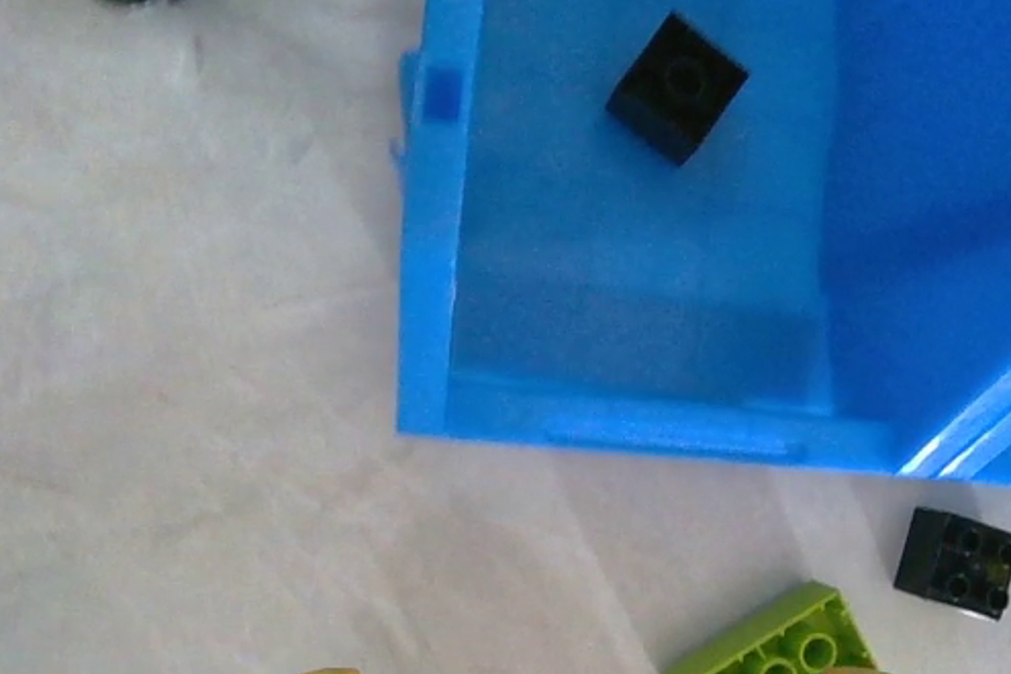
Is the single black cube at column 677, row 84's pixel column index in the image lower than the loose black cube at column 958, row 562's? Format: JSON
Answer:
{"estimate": "yes"}
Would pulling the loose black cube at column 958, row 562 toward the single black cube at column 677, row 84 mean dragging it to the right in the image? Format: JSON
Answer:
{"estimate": "no"}
